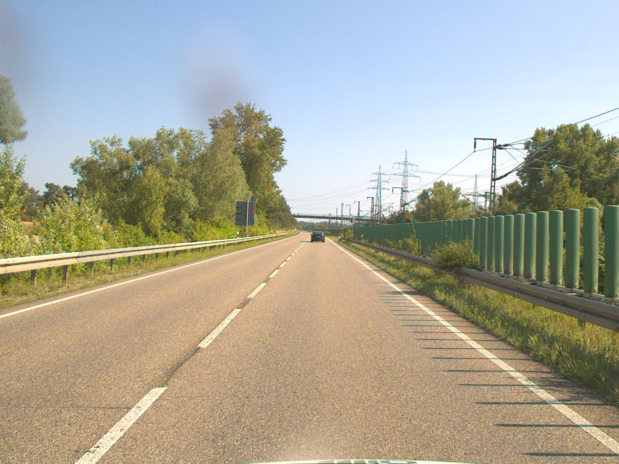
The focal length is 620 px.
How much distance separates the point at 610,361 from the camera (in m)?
6.73

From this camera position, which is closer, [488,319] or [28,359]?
[28,359]

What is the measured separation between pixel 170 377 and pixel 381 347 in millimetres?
2954

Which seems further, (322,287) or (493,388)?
(322,287)

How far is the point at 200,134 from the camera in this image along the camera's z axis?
67248mm

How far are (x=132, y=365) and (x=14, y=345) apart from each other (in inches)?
86.2

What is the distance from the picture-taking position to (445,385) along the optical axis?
6.28m

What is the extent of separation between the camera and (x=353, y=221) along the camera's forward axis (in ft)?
226

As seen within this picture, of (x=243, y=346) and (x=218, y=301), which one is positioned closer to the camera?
(x=243, y=346)

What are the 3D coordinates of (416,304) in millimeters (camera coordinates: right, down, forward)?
(2271, 1465, 13229)

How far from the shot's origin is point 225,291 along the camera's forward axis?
1523cm

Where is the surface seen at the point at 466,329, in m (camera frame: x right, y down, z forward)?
(2.50, 1.48, 9.87)

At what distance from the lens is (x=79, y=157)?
204ft

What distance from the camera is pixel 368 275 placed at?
2167cm

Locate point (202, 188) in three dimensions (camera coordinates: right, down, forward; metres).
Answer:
(-10.97, -4.24, 64.87)

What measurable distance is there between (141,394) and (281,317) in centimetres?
536

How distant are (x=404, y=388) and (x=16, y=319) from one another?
704 cm

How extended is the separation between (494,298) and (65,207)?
18.1 m

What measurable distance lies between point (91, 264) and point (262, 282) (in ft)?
18.7

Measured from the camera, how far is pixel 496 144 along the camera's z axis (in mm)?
44124

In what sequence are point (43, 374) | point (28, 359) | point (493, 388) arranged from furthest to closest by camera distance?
point (28, 359) > point (43, 374) > point (493, 388)

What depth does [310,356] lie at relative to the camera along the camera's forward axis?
763 cm

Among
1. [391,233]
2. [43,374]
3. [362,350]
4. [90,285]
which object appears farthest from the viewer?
[391,233]
